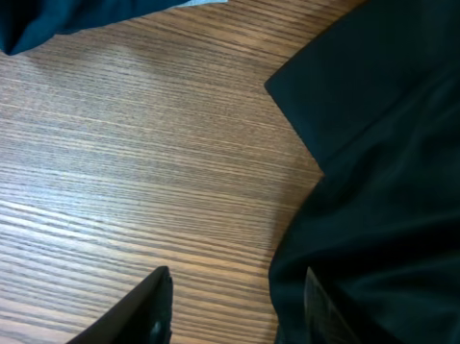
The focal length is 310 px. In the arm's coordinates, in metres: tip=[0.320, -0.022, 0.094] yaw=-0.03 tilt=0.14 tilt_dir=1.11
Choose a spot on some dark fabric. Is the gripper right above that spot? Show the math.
Dark fabric: pixel (410, 93)
Where the gripper would land: (229, 171)
Offset right in the picture ≈ 0.109 m
Offset up in the picture ≈ 0.048 m
Picture right, in the arm's axes = (cos(yaw), sin(yaw)) = (cos(-0.03), sin(-0.03)) = (1.000, -0.030)
Picture up, in the arm's axes = (-sin(yaw), cos(yaw)) = (0.030, 1.000)
Move = offset right × picture right + offset up × picture up = 0.109 × (1.000, -0.030) + 0.048 × (0.030, 1.000) = (0.110, 0.045) m
Goal = tip + move = (0.320, -0.022) + (0.110, 0.045) = (0.430, 0.023) m
Length of the move = √(0.110² + 0.045²) = 0.119 m
Lined up (within 0.02 m)? 0.119 ≥ 0.02, so no
